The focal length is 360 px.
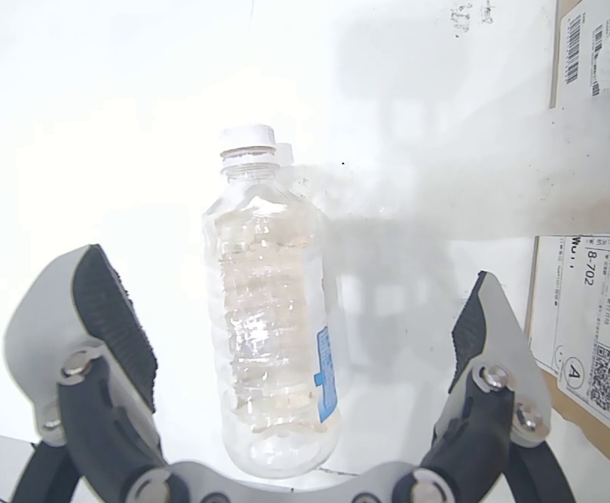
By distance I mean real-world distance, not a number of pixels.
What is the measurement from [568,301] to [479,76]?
134mm

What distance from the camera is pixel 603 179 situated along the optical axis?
0.542ft

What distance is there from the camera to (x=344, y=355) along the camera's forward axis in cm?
23.5

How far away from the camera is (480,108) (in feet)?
0.690

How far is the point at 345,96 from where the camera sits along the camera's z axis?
0.216 meters

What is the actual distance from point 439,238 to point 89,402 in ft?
0.653

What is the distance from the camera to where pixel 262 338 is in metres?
0.174

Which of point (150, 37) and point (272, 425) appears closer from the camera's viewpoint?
point (272, 425)

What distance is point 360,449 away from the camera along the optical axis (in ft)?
0.792

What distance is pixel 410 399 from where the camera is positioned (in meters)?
0.234

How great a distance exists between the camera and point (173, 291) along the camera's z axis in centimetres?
23.9

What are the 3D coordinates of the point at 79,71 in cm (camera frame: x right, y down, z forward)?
(-14.7, -11.7, 22.6)

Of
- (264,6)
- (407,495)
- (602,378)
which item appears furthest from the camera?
(264,6)

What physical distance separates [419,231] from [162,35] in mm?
201

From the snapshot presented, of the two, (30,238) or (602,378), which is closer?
(602,378)

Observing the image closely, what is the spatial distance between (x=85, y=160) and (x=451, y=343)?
0.267 metres

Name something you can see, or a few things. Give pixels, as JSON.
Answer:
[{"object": "clear plastic bottle", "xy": [271, 316]}]

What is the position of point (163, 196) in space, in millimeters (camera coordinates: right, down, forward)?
(-92, -36, 231)
